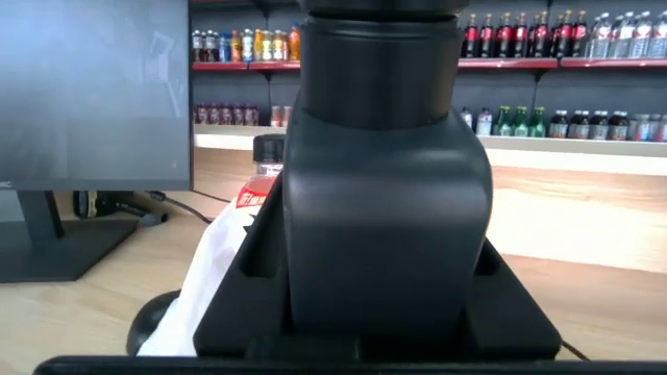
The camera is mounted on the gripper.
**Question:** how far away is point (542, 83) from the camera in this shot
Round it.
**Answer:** Approx. 167 centimeters

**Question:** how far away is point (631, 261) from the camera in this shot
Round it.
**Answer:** Approx. 48 centimeters

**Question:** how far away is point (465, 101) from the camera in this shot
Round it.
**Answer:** Approx. 178 centimeters

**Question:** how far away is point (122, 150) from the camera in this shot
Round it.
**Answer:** Approx. 48 centimeters

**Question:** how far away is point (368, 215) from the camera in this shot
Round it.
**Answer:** Approx. 6 centimeters

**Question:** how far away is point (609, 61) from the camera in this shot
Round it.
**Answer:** Approx. 145 centimeters

